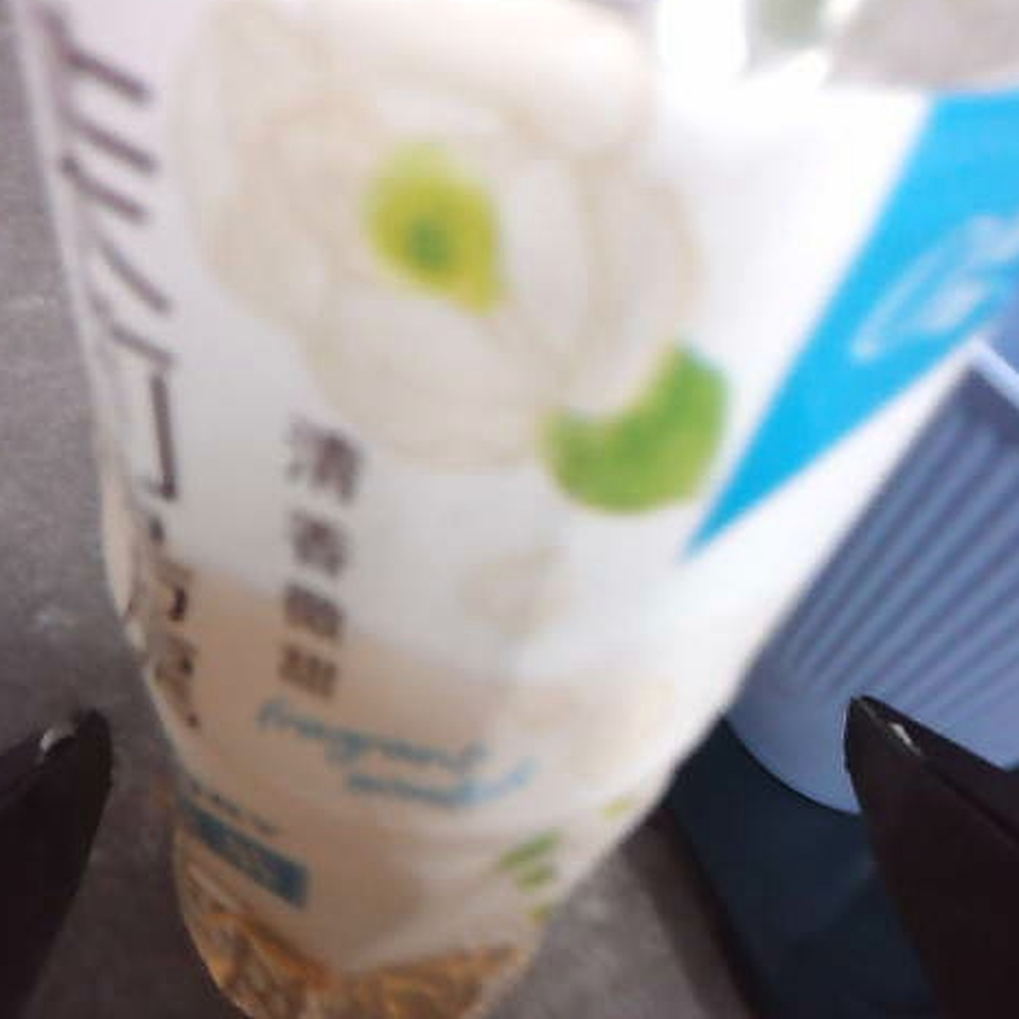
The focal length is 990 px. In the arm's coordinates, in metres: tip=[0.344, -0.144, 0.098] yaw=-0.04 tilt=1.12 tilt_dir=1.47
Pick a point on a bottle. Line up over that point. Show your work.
Bottle: at (424, 472)
Where the gripper would land: (489, 734)
Gap right in the image ≈ -0.013 m
Gap up in the image ≈ -0.028 m (measured parallel to the ground, though from here the point appears above the landing spot)
Image right, in the arm's axes = (cos(yaw), sin(yaw)) = (cos(-0.04), sin(-0.04)) = (0.999, -0.040)
Image up, in the arm's axes = (-sin(yaw), cos(yaw)) = (0.040, 0.999)
Move = gap right × image right + gap up × image up = -0.013 × (0.999, -0.040) + (-0.028) × (0.040, 0.999) = (-0.014, -0.027) m
New position = tip + move = (0.344, -0.144) + (-0.014, -0.027) = (0.330, -0.171) m
Length of the move = √((-0.014)² + (-0.027)²) = 0.030 m
Lined up already (within 0.02 m)? 0.030 ≥ 0.02, so no
